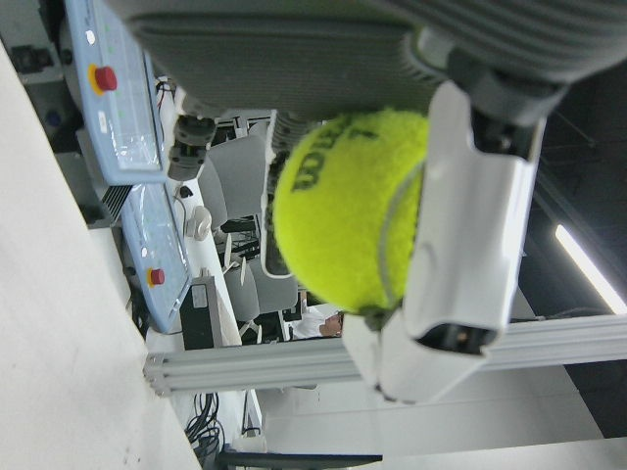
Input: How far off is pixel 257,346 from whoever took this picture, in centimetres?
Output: About 63.1 centimetres.
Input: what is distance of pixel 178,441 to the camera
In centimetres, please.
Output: The camera is 72.7 centimetres from pixel 178,441.
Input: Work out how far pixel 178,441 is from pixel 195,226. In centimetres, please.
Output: Around 59.0 centimetres, point to point.
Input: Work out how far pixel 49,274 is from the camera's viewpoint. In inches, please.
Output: 17.3 inches, roughly.
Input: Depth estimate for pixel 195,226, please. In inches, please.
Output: The camera is 46.9 inches from pixel 195,226.
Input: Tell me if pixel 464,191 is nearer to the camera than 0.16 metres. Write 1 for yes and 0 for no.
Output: 1
